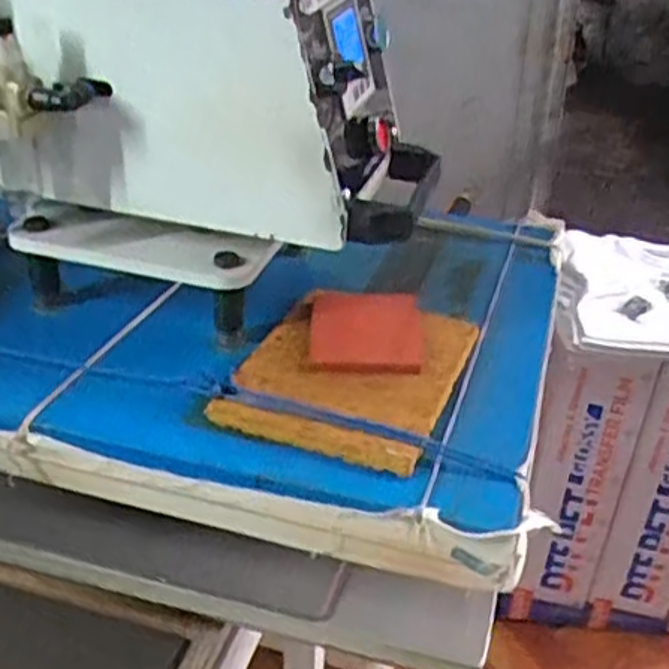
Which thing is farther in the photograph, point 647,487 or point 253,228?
point 647,487

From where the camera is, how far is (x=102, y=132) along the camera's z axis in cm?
57.4

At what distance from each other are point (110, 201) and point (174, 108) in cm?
9.5

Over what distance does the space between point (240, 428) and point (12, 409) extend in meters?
0.154

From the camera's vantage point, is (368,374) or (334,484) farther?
(368,374)

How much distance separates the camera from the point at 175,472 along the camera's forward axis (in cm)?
54.5

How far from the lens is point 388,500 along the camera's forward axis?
0.509m

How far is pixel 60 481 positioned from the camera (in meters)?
0.581

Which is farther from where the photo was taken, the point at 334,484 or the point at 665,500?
the point at 665,500

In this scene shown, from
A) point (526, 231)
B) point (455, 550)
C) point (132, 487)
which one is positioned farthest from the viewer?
point (526, 231)

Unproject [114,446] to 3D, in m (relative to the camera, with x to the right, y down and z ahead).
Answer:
(-0.141, 0.072, 0.555)

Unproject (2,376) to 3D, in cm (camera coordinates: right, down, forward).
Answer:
(-23.4, 2.9, 61.0)

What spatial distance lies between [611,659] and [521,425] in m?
1.251

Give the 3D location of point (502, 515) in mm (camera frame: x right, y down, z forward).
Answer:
(104, 112, 524)

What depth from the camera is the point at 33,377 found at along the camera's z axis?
604 millimetres

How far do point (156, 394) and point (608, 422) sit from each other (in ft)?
3.489

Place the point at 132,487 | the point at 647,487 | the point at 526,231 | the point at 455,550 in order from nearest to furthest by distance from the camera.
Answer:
the point at 455,550 → the point at 132,487 → the point at 526,231 → the point at 647,487

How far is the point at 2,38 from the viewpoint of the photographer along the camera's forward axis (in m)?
0.526

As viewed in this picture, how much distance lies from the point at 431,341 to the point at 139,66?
0.283 m

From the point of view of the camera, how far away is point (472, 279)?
29.02 inches

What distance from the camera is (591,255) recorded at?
149.2 centimetres

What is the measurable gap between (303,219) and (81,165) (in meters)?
0.164

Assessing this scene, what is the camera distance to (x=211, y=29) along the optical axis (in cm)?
50.5
